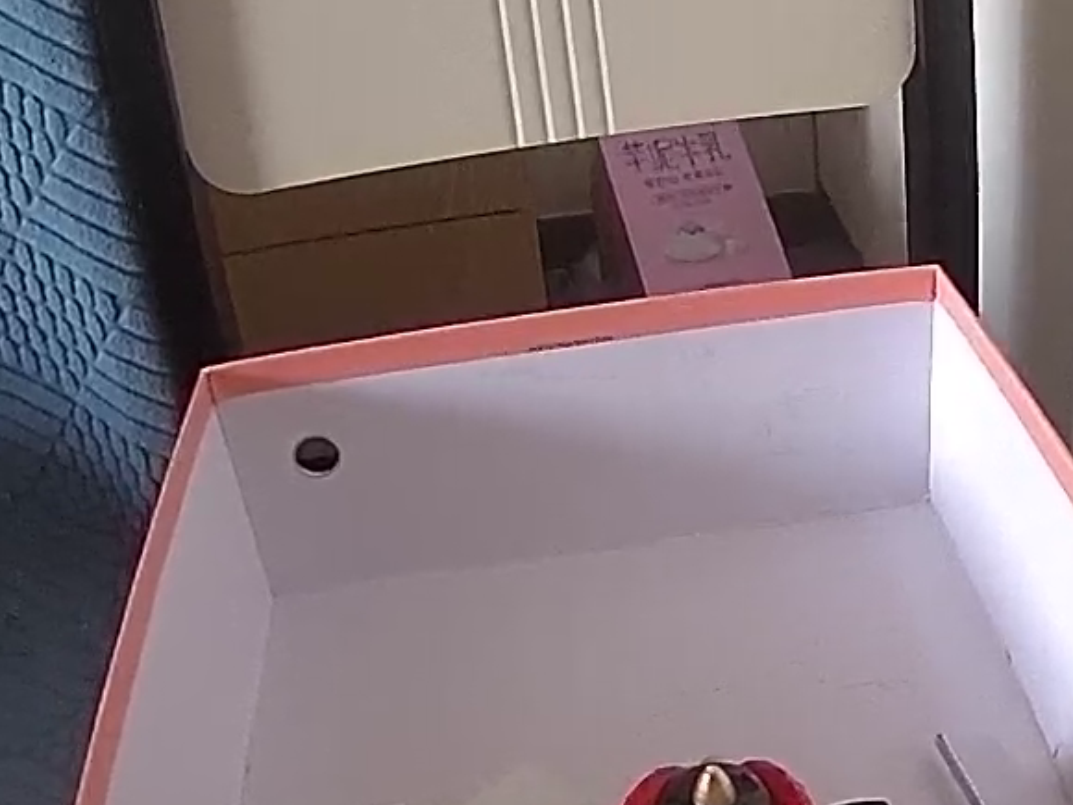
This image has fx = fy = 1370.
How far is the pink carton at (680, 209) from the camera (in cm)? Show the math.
True size ≈ 17.7 cm
Edge pixels: (598, 220), (765, 199)
Size in pixels = √((765 - 598)² + (220 - 199)²) = 168 px
Depth = focal length × true size / size in pixels = 1370 × 17.7 / 168 = 144.3 cm
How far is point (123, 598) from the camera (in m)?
0.605
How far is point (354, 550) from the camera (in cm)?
58.6
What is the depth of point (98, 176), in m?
0.501
